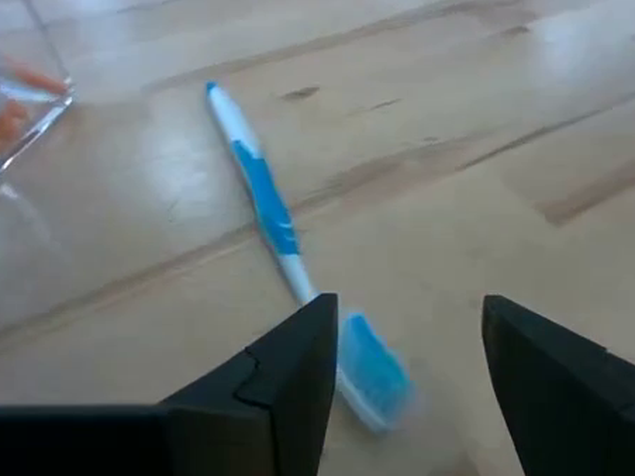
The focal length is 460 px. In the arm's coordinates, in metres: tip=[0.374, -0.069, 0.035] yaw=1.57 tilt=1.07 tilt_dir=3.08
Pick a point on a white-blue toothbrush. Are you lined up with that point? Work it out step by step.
White-blue toothbrush: pixel (372, 378)
Going straight down, the gripper lands at: (393, 359)
Offset right in the image ≈ -0.006 m
Offset up in the image ≈ -0.006 m
Image right, in the arm's axes = (cos(yaw), sin(yaw)) = (cos(1.57), sin(1.57)) = (0.001, 1.000)
Image up, in the arm's axes = (-sin(yaw), cos(yaw)) = (-1.000, 0.001)
Move = offset right × image right + offset up × image up = -0.006 × (0.001, 1.000) + (-0.006) × (-1.000, 0.001) = (0.006, -0.006) m
New position = tip + move = (0.374, -0.069) + (0.006, -0.006) = (0.380, -0.075) m
Length of the move = √(0.006² + (-0.006)²) = 0.008 m
Lined up (within 0.02 m)? 0.008 < 0.02, so yes
